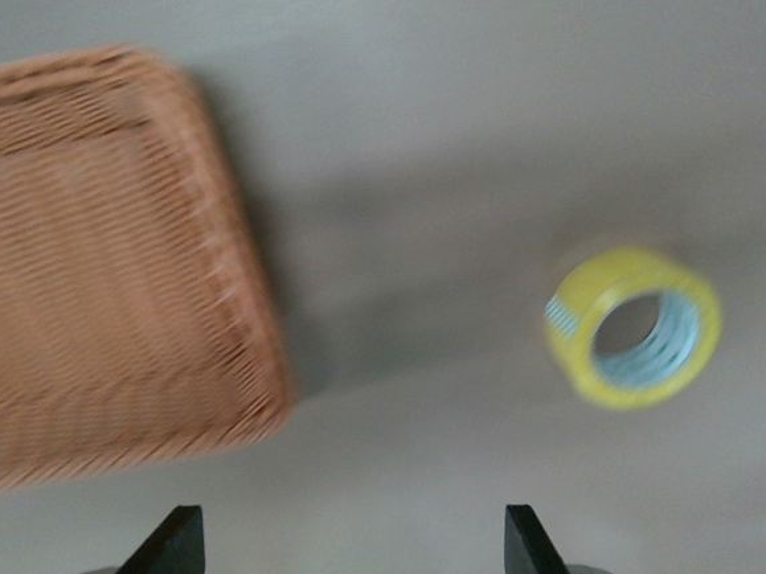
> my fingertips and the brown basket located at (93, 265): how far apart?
around 285 mm
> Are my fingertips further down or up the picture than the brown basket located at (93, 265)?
down
